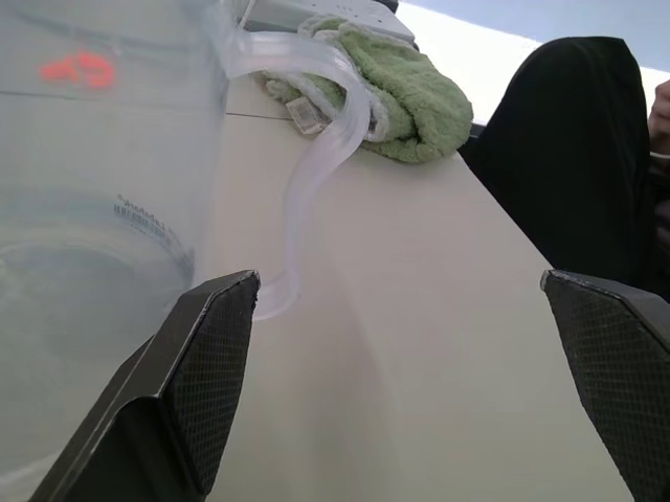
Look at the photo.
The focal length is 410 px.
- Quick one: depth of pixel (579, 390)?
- approx. 85 millimeters
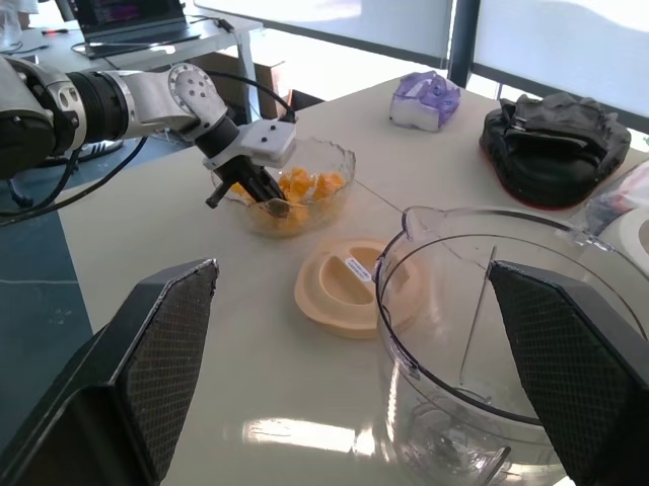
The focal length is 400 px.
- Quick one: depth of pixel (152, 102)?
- approx. 357 millimeters
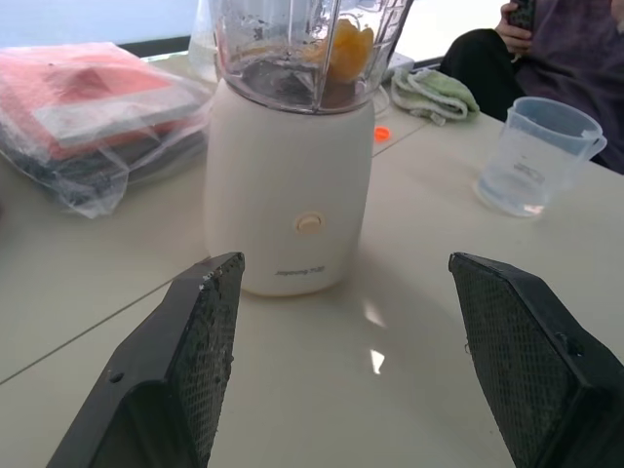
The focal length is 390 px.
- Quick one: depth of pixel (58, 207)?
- approx. 355 millimeters
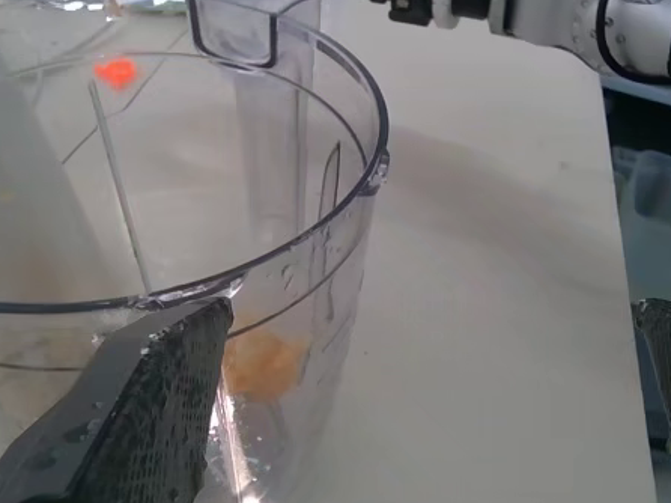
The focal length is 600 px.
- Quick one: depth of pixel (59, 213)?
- approx. 232 millimeters
